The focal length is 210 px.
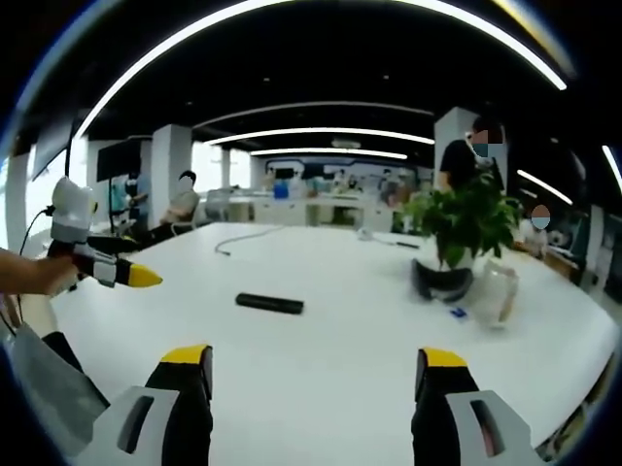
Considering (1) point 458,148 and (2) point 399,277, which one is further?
(1) point 458,148

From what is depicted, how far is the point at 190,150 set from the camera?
3.42 meters

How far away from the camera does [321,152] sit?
5.07m

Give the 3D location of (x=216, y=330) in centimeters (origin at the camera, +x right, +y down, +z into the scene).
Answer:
(-17.7, 14.8, 32.9)

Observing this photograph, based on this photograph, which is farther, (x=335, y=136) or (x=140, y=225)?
(x=335, y=136)

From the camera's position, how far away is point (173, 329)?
1.008 ft

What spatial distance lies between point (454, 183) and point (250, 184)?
5319 millimetres

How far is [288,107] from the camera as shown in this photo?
3.12m

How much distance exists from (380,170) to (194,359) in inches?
223.11

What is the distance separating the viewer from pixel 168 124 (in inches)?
105.87

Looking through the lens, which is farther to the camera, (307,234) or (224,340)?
(307,234)

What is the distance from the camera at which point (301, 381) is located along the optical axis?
24.4 cm

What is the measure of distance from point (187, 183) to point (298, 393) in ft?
8.52

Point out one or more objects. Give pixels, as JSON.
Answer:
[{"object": "clear container", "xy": [497, 294]}]

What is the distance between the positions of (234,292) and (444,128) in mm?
3530

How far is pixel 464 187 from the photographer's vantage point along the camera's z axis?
40.9 cm

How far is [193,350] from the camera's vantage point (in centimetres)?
8.5

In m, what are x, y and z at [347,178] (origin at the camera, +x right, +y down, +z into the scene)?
(0.912, -1.899, 5.134)
